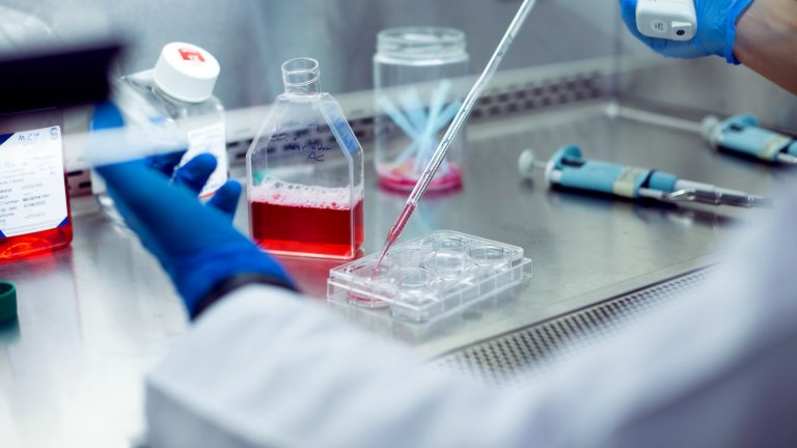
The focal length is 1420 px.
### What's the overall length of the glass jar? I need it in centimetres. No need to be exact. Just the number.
14

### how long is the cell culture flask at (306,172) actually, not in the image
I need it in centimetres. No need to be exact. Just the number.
14

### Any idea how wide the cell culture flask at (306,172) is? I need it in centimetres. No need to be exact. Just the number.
8

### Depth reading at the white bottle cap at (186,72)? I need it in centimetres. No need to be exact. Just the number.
99

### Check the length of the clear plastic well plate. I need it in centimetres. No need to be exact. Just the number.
13

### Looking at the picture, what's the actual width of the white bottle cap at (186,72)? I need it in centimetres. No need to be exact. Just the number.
4

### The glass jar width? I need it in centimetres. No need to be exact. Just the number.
7

